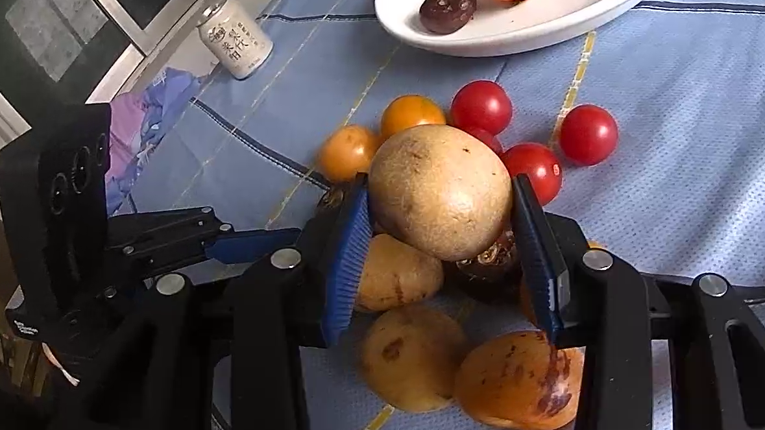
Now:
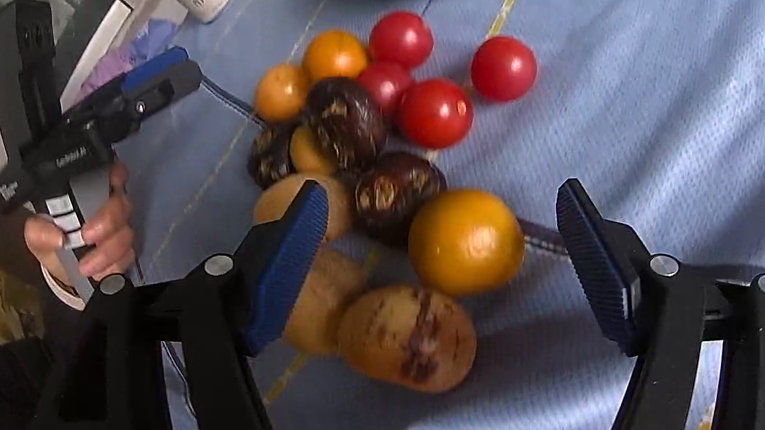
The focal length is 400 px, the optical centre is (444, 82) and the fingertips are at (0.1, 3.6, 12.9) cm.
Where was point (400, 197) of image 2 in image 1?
[504, 252]
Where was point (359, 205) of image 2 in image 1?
[459, 261]
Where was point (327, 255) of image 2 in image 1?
[429, 312]
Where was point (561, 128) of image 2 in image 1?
[642, 185]
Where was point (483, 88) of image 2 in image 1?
[571, 152]
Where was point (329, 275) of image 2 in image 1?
[437, 330]
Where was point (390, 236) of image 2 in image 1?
[491, 291]
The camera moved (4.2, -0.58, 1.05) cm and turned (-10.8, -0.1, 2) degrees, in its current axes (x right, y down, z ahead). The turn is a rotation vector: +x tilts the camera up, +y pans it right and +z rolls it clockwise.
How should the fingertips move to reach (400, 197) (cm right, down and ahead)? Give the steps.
Same point in image 1: (504, 252)
Lens distortion: small
With the camera's turn undone = (504, 252) rotated by (10.8, 0.1, -2) degrees = (506, 167)
Disparity in x = 506 - 400 = 106 px
Pixels from centre = 506 - 444 = 62 px
Depth = (focal length * move right - pixels from centre * move ahead) / disparity = (400 * 4.2 - 62 * 1.05) / 106 = (1680 - 65.1) / 106 = 1614.9 / 106 = 15.2 cm
Right of the camera = (x - centre x) * depth / focal length = (400 - 444) * 15.2 / 400 = -1.7 cm
Down from the camera = (y - centre y) * depth / focal length = (197 - 82) * 15.2 / 400 = 4.4 cm
Offset = (right, down, depth) - fingertips = (-1.7, 4.4, 15.2) - (0.1, 3.6, 12.9) = (-1.8, 0.8, 2.3) cm
Between the fingers? no
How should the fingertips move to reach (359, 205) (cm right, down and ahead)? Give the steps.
Same point in image 1: (459, 261)
Lens distortion: small
With the camera's turn undone = (459, 261) rotated by (10.8, 0.1, -2) degrees = (463, 176)
Disparity in x = 463 - 359 = 104 px
Pixels from centre = 463 - 444 = 19 px
Depth = (focal length * move right - pixels from centre * move ahead) / disparity = (400 * 4.2 - 19 * 1.05) / 104 = (1680 - 19.95) / 104 = 1660.05 / 104 = 16.0 cm
Right of the camera ≈ -3.6 cm
Down from the camera ≈ 5.2 cm
Offset = (right, down, depth) - fingertips = (-3.6, 5.2, 16.0) - (0.1, 3.6, 12.9) = (-3.7, 1.6, 3.1) cm
Between the fingers? no
